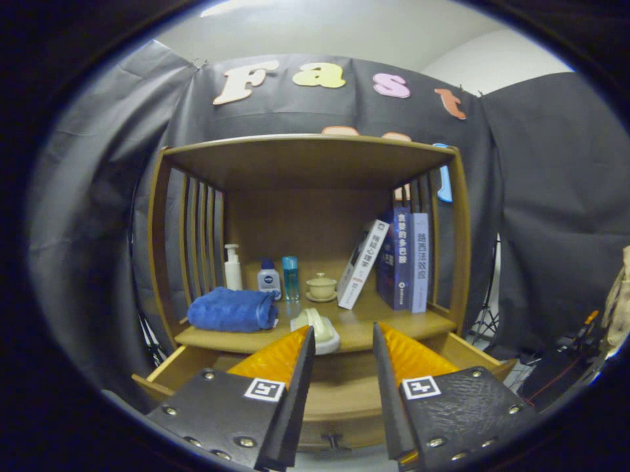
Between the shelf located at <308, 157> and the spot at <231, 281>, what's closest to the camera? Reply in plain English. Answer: Between the shelf located at <308, 157> and the spot at <231, 281>, the one that comes first in depth is the shelf located at <308, 157>.
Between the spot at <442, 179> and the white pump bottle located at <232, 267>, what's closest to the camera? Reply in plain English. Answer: Between the spot at <442, 179> and the white pump bottle located at <232, 267>, the one that comes first in depth is the white pump bottle located at <232, 267>.
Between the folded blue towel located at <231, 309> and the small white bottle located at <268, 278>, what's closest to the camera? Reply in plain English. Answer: Between the folded blue towel located at <231, 309> and the small white bottle located at <268, 278>, the one that comes first in depth is the folded blue towel.
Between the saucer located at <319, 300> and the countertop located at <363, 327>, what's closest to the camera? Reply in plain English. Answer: Between the saucer located at <319, 300> and the countertop located at <363, 327>, the one that comes first in depth is the countertop.
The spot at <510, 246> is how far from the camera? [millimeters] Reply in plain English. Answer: In this image, the depth of the spot at <510, 246> is roughly 757 mm.
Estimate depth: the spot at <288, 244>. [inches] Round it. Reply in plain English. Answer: The range from the camera to the spot at <288, 244> is 25 in.
